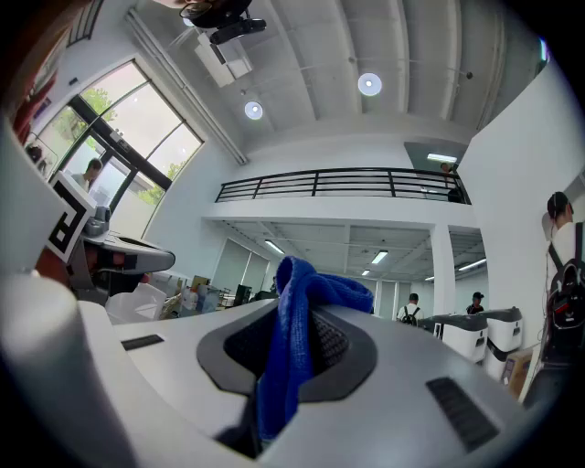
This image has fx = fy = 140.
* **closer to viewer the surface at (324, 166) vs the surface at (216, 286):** The surface at (324, 166)
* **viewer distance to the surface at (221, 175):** 4.16 m
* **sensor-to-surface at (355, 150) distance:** 3.03 m
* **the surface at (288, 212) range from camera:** 2.58 m
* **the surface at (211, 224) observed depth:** 4.02 m
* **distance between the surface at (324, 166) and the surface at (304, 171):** 0.51 m
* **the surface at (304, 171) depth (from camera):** 3.11 m
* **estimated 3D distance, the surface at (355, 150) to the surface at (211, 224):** 4.66 m
